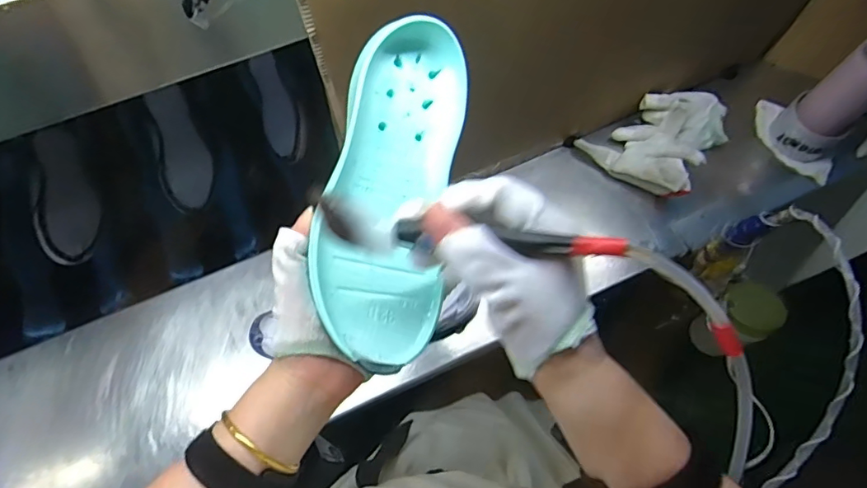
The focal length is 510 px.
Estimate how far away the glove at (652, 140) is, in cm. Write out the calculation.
Edge pixels: (574, 140), (728, 139)
Physical size ≈ 21.4 cm
Apparent size = sqrt((728 - 574)^2 + (140 - 139)^2) = 154 px
Distance from the camera = focal length * physical size / apparent size = 510 * 21.4 / 154 = 70.9 cm
